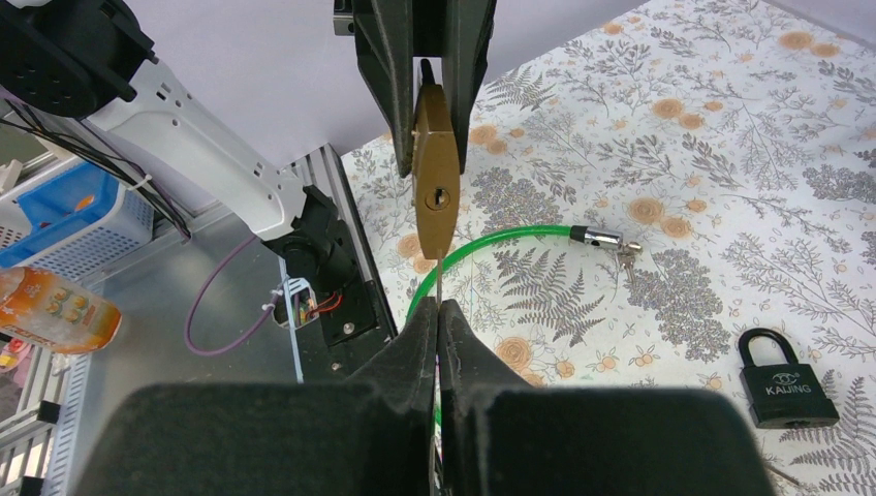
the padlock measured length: 3 inches.
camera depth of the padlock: 14 inches.
